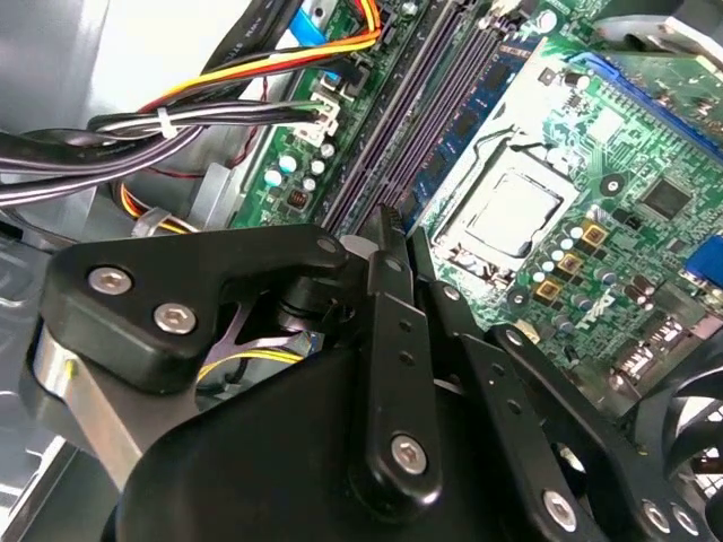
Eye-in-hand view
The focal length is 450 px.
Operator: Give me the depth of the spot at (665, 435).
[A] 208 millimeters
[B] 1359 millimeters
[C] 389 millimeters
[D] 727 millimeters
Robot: [A]
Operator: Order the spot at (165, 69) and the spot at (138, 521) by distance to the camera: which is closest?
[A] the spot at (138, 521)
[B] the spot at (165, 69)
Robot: [A]
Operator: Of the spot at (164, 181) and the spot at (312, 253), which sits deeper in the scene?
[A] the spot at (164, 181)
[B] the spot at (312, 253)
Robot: [A]
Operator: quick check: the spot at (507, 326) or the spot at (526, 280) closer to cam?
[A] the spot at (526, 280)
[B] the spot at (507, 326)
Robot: [B]
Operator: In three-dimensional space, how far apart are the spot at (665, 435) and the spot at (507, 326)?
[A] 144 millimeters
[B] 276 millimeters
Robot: [A]
